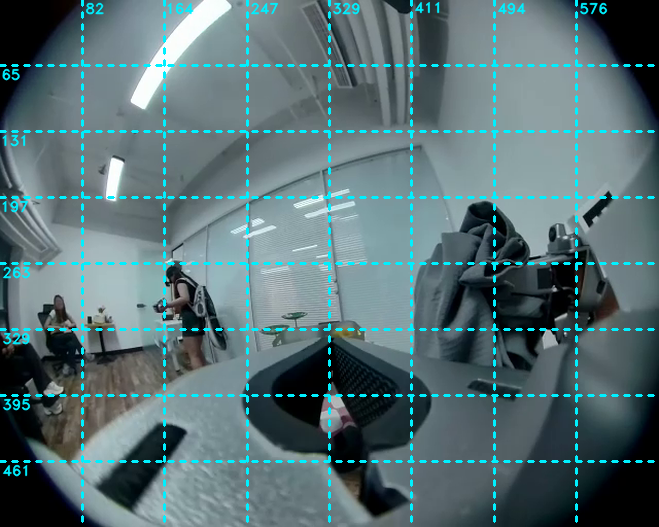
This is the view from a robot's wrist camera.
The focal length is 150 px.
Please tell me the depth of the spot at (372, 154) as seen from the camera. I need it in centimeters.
The depth is 137cm.

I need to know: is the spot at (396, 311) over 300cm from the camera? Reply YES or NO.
NO

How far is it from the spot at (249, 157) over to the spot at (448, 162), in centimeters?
I get 267cm.

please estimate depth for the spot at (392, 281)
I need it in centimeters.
124cm from the camera.

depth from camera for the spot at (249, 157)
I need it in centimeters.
It's about 203cm away.

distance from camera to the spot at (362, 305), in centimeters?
Approximately 130cm.

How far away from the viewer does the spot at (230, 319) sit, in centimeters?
That's 186cm.

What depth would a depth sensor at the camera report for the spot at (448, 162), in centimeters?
Its depth is about 112cm.

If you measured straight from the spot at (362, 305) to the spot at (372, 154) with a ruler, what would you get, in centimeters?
The distance is about 149cm.

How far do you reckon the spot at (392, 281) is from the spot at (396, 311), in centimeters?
~25cm

